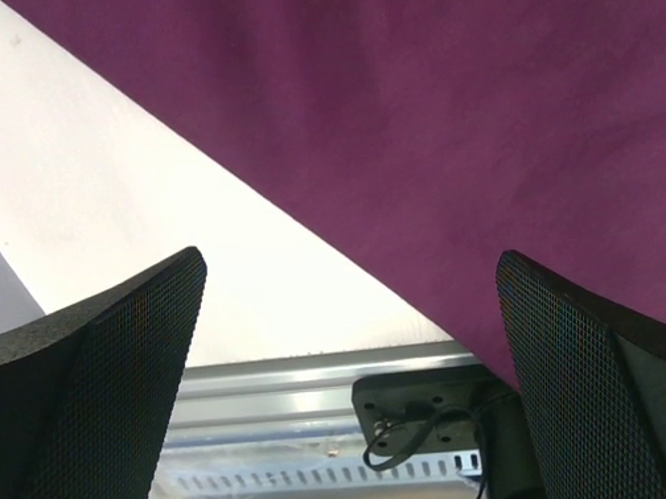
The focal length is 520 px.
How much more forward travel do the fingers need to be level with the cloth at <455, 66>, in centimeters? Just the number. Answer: 8.9
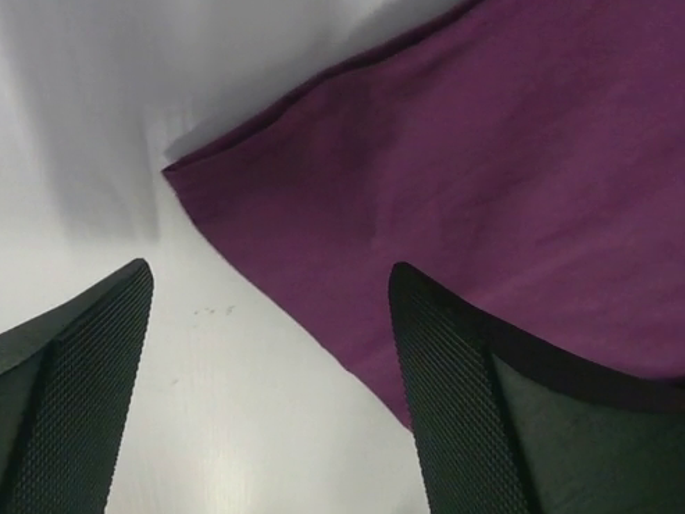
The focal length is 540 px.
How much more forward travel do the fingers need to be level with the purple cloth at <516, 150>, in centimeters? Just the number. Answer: 2.0
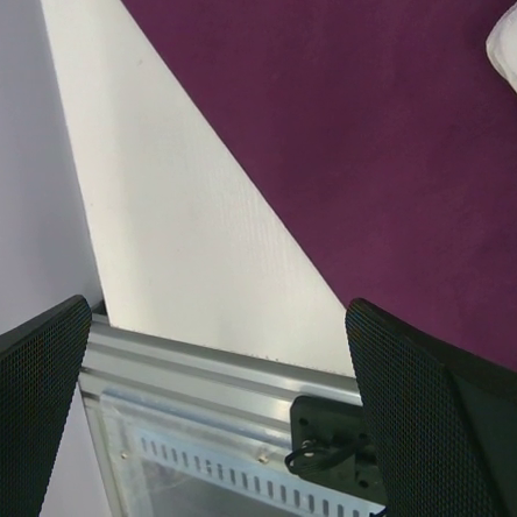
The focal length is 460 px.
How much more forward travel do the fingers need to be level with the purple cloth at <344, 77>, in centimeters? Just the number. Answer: 12.6
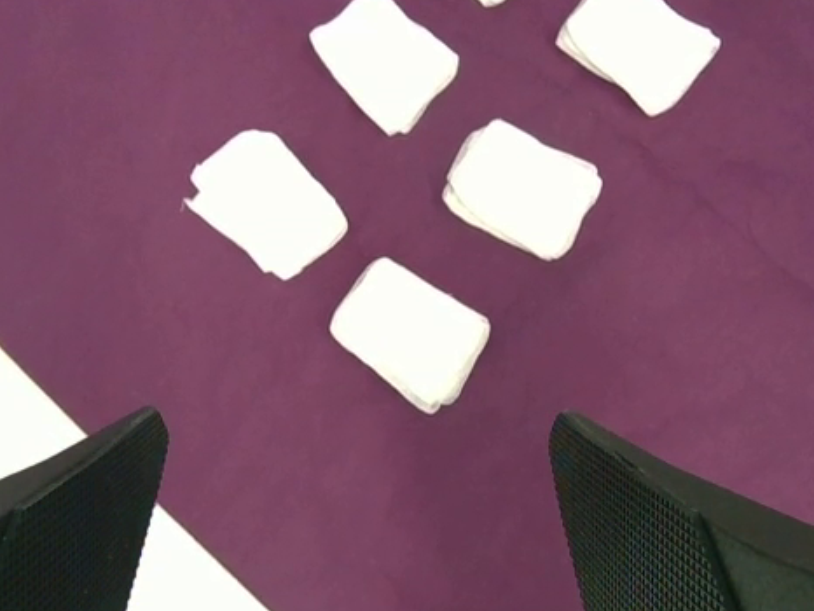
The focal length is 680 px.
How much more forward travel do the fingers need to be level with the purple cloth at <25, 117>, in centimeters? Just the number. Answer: 25.5
